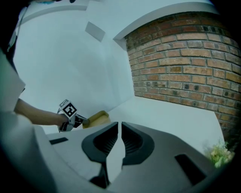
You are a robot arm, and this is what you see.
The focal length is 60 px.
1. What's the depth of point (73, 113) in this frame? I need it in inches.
9.1 inches
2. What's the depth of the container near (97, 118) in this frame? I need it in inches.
14.4 inches
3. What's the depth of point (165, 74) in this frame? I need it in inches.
14.1 inches
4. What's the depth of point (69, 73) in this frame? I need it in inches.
14.7 inches
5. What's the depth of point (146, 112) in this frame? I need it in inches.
14.8 inches
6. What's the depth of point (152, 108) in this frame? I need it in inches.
15.4 inches
